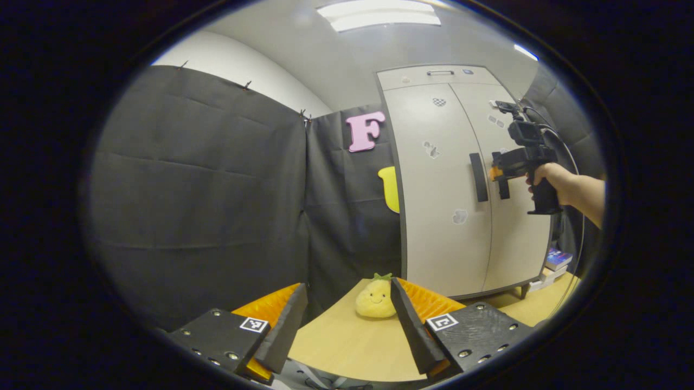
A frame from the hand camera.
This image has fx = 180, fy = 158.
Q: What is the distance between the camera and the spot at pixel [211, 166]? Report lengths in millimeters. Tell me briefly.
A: Looks like 623mm.
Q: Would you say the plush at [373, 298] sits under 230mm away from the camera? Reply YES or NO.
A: NO
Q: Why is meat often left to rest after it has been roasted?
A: Resting allows the juices to redistribute so that the meat remains moist when it is carved.
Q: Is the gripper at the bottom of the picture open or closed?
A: The gripper is open.
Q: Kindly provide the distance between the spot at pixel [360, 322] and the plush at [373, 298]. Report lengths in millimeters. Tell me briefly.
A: Just about 131mm.
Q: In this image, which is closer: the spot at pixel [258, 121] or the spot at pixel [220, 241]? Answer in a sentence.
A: The spot at pixel [220, 241] sits closer.
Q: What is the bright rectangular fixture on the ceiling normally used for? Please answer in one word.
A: Lighting
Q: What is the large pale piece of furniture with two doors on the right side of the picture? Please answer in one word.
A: Cabinet
